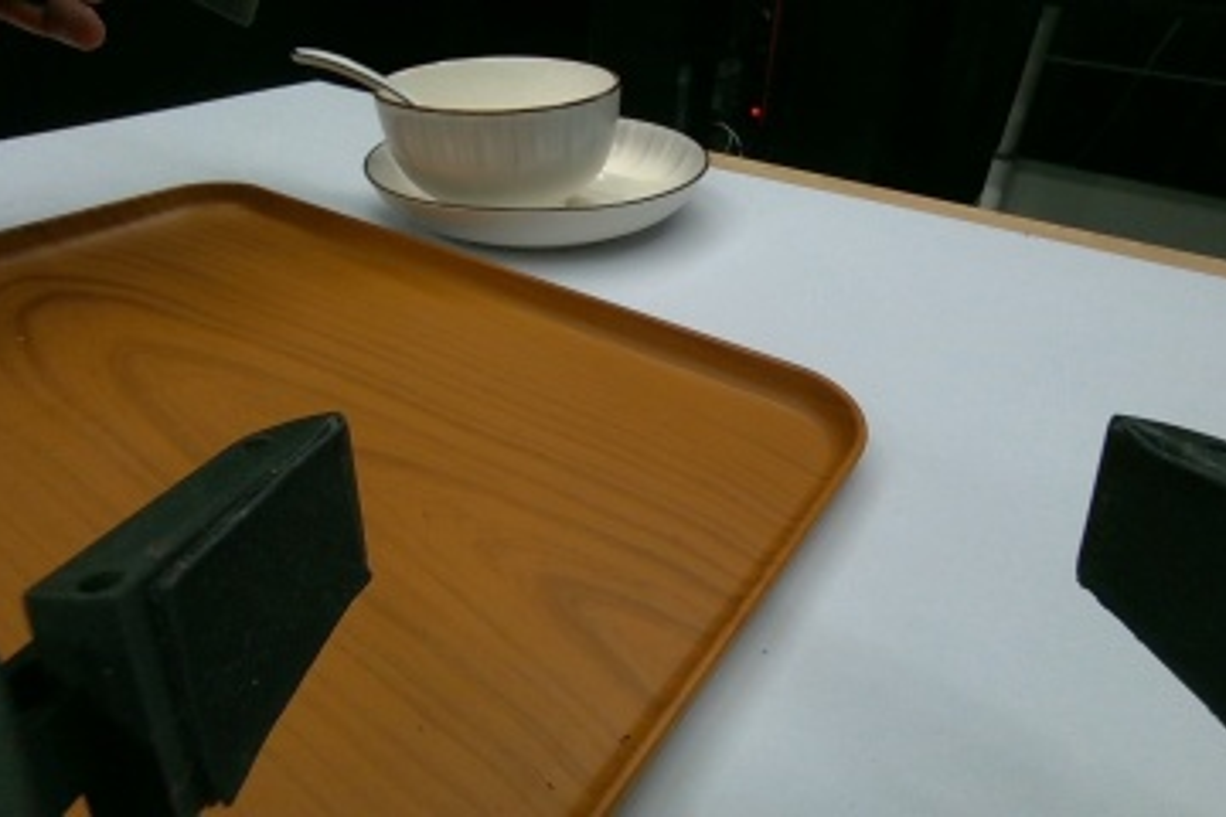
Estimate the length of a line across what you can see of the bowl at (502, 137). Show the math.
Physical size ≈ 10.2 cm
Edge pixels: (386, 132), (614, 132)
Apparent size = 614 - 386 = 228 px
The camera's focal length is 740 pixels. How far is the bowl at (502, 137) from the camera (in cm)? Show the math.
Depth = focal length · physical size / apparent size = 740 · 10.2 / 228 = 33.1 cm
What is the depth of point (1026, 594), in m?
0.19
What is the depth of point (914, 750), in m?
0.16
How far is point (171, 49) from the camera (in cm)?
82.9
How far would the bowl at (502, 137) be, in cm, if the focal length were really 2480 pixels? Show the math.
Depth = focal length · physical size / apparent size = 2480 · 10.2 / 228 = 110.9 cm
